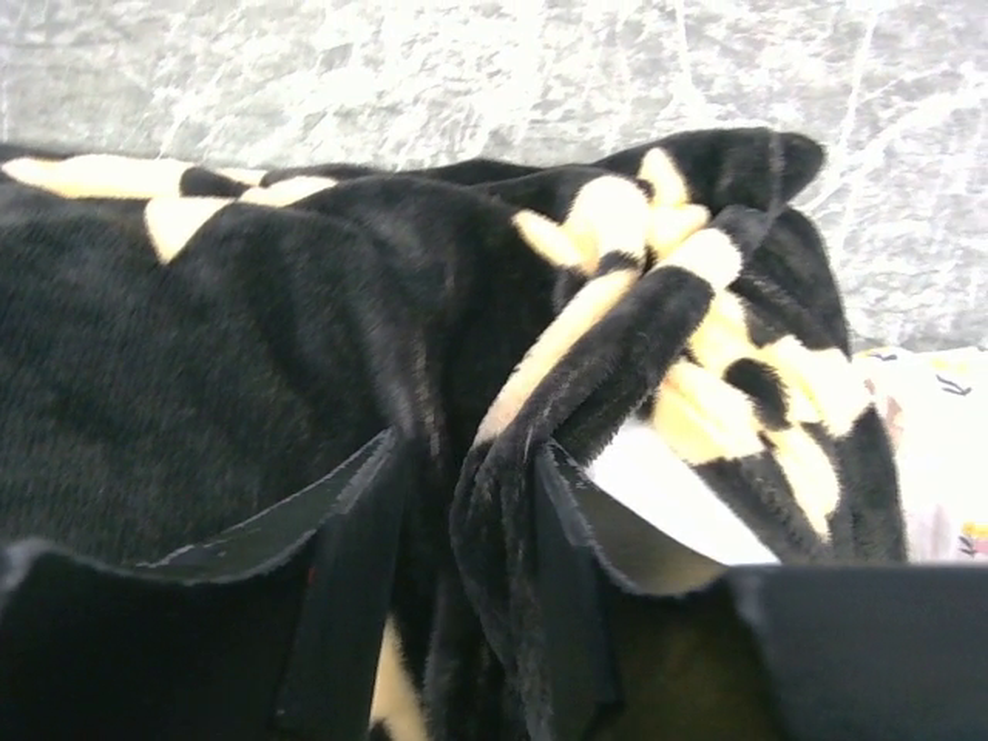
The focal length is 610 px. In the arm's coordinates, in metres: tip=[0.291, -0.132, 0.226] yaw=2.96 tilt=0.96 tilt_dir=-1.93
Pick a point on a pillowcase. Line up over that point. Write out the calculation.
Pillowcase: pixel (232, 340)
Going straight down, the gripper lands at: (453, 441)
Error right in the picture ≈ -0.059 m
Error up in the picture ≈ 0.027 m
Picture right, in the arm's axes = (cos(yaw), sin(yaw)) = (cos(2.96), sin(2.96)) = (-0.984, 0.181)
Picture up, in the arm's axes = (-sin(yaw), cos(yaw)) = (-0.181, -0.984)
Move = error right * picture right + error up * picture up = -0.059 * (-0.984, 0.181) + 0.027 * (-0.181, -0.984) = (0.053, -0.037) m
Goal = tip + move = (0.291, -0.132) + (0.053, -0.037) = (0.344, -0.169) m
Distance to move = sqrt(0.053^2 + (-0.037)^2) = 0.065 m
Already lined up (within 0.02 m)? 0.065 >= 0.02, so no
